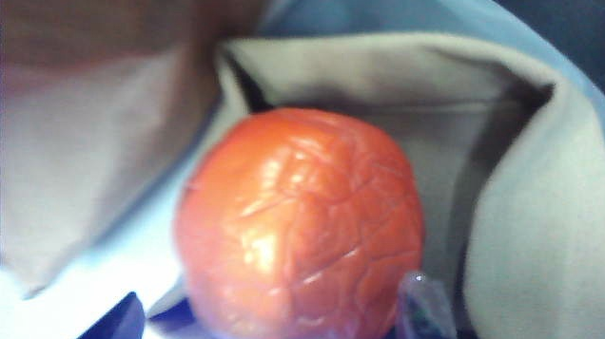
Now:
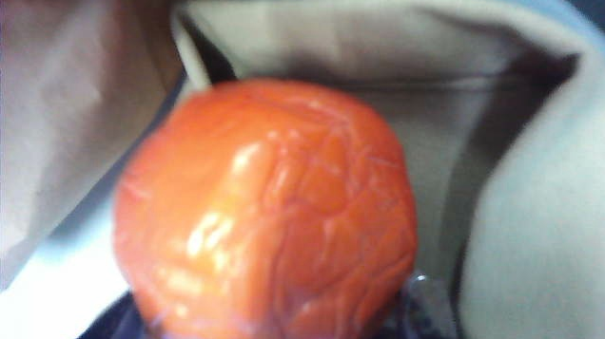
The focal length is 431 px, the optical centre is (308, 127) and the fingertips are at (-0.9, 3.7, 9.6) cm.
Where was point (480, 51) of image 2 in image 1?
[478, 82]
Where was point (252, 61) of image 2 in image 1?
[283, 89]
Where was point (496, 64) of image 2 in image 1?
[491, 91]
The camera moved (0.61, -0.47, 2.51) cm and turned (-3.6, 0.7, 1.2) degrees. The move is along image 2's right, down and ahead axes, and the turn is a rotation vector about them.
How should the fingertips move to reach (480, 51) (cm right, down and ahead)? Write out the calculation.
Match in image 1: (478, 82)
Lens distortion: small
With the camera's turn undone = (478, 82) rotated by (3.6, -0.7, -1.2) degrees = (472, 51)
Parallax in x = 472 - 480 = -8 px, too small to triangulate
Depth by eye ≈ 12.0 cm
Right of the camera = (x - centre x) × depth / focal length = (480 - 308) × 12.0 / 431 = 4.8 cm
Down from the camera = (y - centre y) × depth / focal length = (51 - 127) × 12.0 / 431 = -2.1 cm
From the fingertips = (right, down, depth) - fingertips = (4.8, -2.1, 12.0) - (-0.9, 3.7, 9.6) = (5.7, -5.8, 2.4) cm
If I closed now, would that point be between the fingertips? no
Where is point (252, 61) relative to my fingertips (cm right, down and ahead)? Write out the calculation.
Match in image 1: (283, 89)
Lens distortion: small
With the camera's turn undone = (283, 89) rotated by (3.6, -0.7, -1.2) degrees = (276, 62)
Parallax in x = 276 - 252 = 24 px
Pixels from centre = 276 - 308 = -32 px
Depth = (focal length × move right - pixels from centre × move ahead) / parallax = (431 × 0.61 - (-32) × 2.51) / 24 = (262.91 - (-80.32)) / 24 = 343.23 / 24 = 14.3 cm
Right of the camera = (x - centre x) × depth / focal length = (252 - 308) × 14.3 / 431 = -1.9 cm
Down from the camera = (y - centre y) × depth / focal length = (61 - 127) × 14.3 / 431 = -2.2 cm
From the fingertips = (right, down, depth) - fingertips = (-1.9, -2.2, 14.3) - (-0.9, 3.7, 9.6) = (-1.0, -5.9, 4.7) cm
If I closed now, would that point be between the fingertips? no
